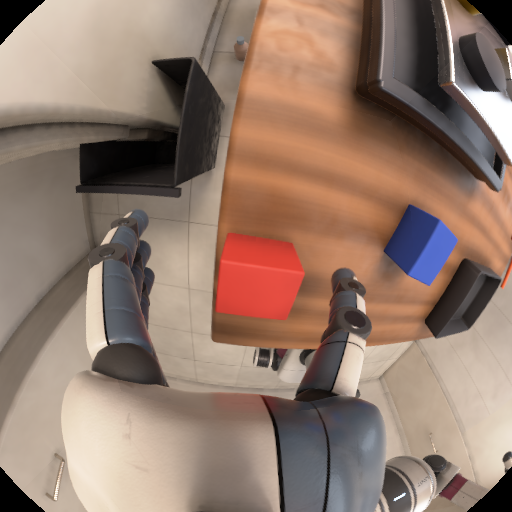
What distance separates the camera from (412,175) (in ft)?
0.473

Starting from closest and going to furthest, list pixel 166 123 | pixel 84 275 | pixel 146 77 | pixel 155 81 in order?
pixel 146 77 → pixel 155 81 → pixel 166 123 → pixel 84 275

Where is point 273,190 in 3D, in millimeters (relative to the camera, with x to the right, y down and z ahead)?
(14, -53, 156)

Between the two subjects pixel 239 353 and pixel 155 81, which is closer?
pixel 155 81

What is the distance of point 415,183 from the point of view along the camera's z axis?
0.148 m

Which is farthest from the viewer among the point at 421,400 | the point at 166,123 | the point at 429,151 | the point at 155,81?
the point at 421,400

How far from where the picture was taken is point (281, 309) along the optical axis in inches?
6.02

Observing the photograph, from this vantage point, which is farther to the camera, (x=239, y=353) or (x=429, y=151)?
(x=239, y=353)

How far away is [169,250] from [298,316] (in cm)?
101.5

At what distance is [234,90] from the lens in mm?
681

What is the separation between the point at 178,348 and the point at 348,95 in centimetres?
188.8

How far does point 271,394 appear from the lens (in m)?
1.919

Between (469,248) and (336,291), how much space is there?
29.8 centimetres

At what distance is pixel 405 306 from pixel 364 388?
2.778 metres

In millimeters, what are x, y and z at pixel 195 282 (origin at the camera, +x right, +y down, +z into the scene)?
(-374, 164, 1189)

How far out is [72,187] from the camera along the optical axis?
0.719m

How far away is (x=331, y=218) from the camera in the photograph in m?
0.169

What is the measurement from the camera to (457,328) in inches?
9.47

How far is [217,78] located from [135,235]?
97.8 centimetres

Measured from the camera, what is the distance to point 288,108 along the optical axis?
0.403ft

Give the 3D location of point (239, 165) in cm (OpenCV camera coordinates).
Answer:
(-1.3, -7.1, 14.6)

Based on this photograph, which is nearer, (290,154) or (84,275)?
(290,154)

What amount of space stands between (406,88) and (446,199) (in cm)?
15.5
